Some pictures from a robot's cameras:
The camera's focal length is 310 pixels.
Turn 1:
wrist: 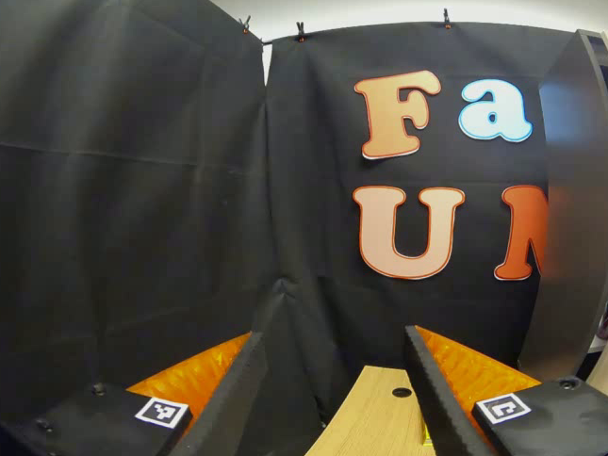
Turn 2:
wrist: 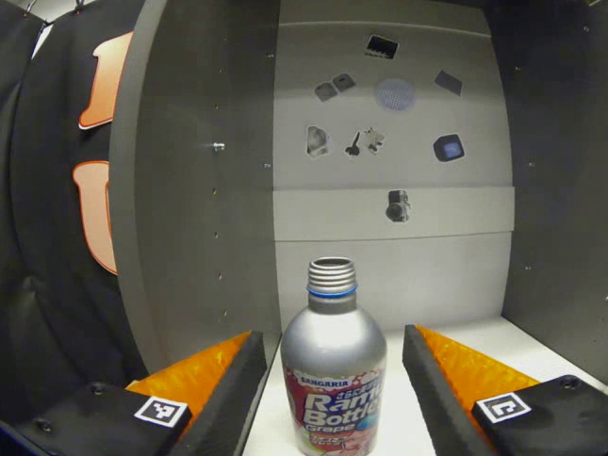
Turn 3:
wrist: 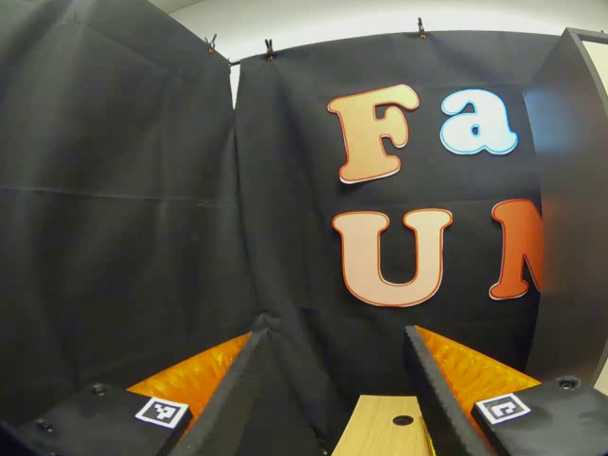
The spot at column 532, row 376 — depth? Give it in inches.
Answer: 20.6
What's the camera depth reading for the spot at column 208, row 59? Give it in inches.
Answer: 31.0
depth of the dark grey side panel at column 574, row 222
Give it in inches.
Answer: 15.6
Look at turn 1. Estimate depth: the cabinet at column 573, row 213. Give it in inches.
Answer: 16.8
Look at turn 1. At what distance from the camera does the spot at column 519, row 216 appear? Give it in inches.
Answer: 28.0
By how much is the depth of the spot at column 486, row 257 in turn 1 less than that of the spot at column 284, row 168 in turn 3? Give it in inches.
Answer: 6.3
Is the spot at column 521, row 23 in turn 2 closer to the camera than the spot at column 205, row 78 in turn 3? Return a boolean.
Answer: True
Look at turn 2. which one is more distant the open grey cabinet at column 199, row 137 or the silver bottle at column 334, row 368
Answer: open grey cabinet
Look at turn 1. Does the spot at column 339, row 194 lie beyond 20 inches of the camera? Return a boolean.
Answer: True
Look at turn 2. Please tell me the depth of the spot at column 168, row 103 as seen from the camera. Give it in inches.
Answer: 5.1
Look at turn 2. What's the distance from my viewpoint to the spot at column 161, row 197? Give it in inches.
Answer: 5.3
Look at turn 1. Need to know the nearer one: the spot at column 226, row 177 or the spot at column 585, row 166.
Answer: spot at column 585, row 166
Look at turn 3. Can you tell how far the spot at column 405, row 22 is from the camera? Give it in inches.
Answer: 31.2
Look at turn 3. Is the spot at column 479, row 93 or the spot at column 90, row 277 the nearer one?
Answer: spot at column 90, row 277
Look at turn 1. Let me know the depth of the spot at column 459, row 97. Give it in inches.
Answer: 30.5
